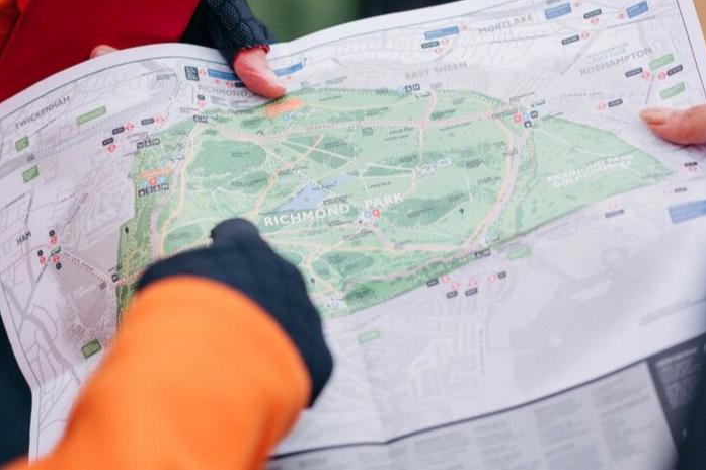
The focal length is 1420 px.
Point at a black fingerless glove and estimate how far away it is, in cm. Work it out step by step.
Pixel: (260, 287)
Edge pixels: (203, 248), (331, 355)
Size in pixels = sqrt((331 - 203)^2 + (355 - 248)^2) = 167 px
Real size ≈ 7.6 cm
Distance = focal length * real size / size in pixels = 1420 * 7.6 / 167 = 64.6 cm
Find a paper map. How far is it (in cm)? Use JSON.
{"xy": [399, 215], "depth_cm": 75.1}
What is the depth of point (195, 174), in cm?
75.8
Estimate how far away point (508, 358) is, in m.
0.713
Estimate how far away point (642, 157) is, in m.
0.762
